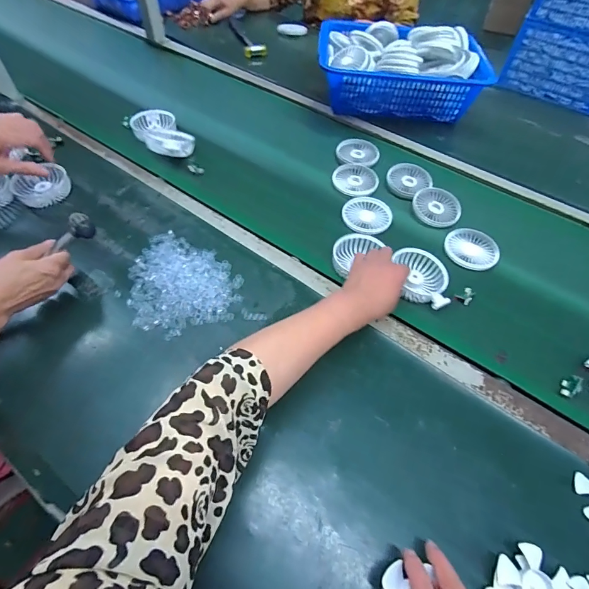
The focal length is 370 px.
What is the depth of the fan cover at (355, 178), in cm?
74.9
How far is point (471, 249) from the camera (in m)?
0.63
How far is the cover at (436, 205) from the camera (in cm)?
69.9
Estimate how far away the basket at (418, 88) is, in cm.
87.5
